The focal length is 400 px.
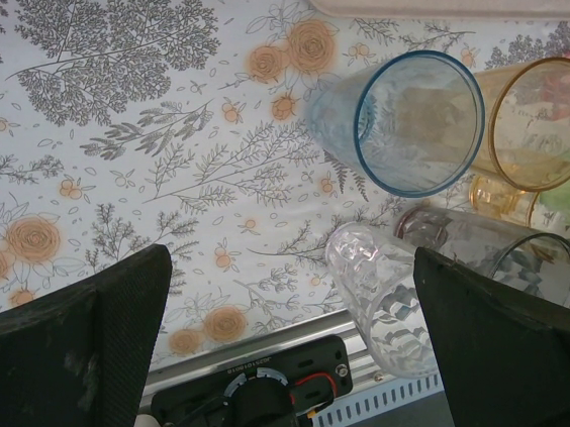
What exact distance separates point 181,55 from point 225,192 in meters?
0.118

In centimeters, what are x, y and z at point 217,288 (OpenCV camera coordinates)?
(-6.3, 7.0, 37.2)

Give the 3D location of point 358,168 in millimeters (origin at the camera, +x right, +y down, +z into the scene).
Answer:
(44, -27, 235)

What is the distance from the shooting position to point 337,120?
249 millimetres

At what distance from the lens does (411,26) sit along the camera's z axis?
0.347m

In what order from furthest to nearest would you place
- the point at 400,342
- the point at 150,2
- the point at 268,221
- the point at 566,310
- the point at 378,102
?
1. the point at 268,221
2. the point at 378,102
3. the point at 150,2
4. the point at 400,342
5. the point at 566,310

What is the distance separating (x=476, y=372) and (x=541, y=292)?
243 millimetres

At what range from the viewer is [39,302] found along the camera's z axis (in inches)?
3.60

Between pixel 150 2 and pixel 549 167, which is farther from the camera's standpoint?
pixel 150 2

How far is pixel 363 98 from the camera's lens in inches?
8.33

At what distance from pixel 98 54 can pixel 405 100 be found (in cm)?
23.9

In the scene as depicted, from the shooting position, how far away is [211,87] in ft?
1.065

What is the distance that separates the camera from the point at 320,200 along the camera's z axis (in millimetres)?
372

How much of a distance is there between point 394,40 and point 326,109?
0.395 ft

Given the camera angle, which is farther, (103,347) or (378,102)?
(378,102)

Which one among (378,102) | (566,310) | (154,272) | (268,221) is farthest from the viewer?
(268,221)

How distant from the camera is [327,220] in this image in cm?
37.9

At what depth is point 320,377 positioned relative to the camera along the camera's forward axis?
1.348ft

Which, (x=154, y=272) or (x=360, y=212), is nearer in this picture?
(x=154, y=272)

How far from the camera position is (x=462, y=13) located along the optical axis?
1.150 ft

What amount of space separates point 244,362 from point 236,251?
11.5 centimetres

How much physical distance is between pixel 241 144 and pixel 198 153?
37 millimetres

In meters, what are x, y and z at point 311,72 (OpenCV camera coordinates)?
(0.023, -0.122, 0.339)
